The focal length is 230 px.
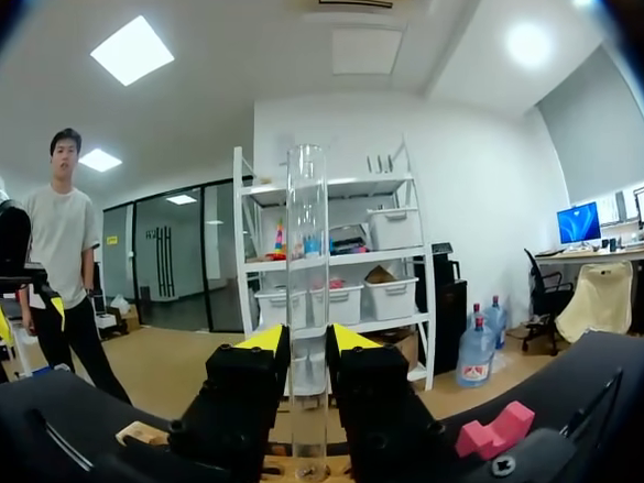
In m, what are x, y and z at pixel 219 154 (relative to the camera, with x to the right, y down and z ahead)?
(-1.476, -1.268, 2.980)

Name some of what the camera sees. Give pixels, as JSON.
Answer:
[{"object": "pink block", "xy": [495, 429]}, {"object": "clear test tube", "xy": [305, 251]}]

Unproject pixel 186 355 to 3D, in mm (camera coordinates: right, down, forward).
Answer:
(-1535, 1314, 2094)

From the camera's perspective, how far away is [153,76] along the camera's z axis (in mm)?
1289

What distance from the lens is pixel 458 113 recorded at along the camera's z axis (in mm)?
1827

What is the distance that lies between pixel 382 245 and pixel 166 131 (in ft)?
9.219

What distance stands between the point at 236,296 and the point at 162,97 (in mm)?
2747

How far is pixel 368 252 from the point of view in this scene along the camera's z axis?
138.6 centimetres

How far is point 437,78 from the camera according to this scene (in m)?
1.544

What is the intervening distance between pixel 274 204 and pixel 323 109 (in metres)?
0.994

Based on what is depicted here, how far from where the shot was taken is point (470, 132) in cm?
181.5

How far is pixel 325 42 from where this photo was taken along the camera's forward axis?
4.265ft

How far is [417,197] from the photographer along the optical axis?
1.339 metres

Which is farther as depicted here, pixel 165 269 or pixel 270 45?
pixel 165 269

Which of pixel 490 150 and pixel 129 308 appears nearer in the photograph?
pixel 490 150

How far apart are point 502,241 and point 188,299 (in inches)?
164.03

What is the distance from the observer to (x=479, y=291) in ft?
5.813
